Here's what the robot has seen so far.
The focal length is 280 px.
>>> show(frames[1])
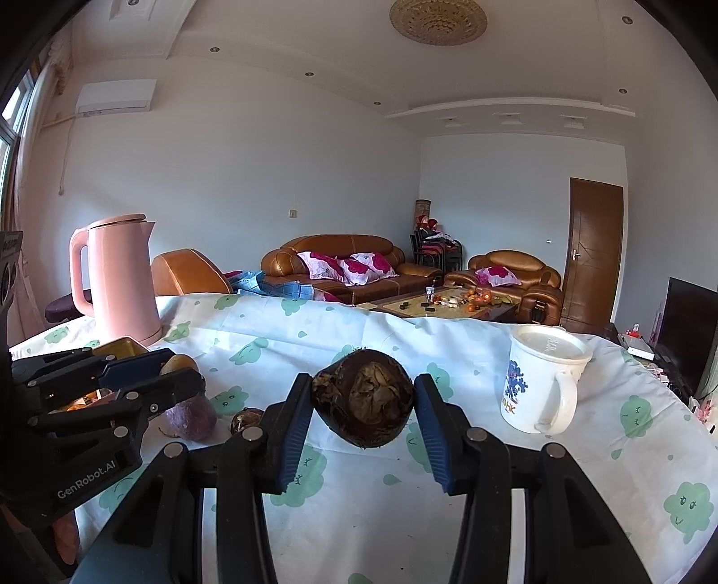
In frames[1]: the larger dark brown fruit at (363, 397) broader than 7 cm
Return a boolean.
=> false
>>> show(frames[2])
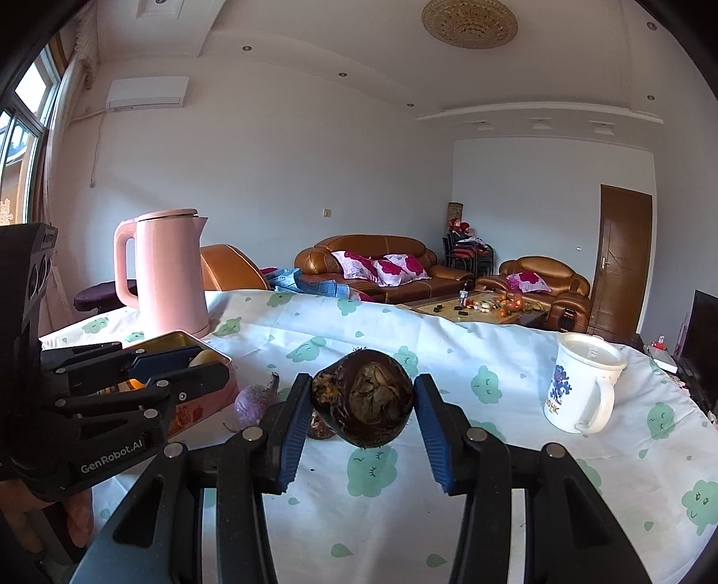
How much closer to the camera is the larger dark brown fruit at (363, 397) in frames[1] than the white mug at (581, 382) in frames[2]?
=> 10.9 cm
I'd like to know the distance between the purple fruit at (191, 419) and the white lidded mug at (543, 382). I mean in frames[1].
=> around 31.9 cm
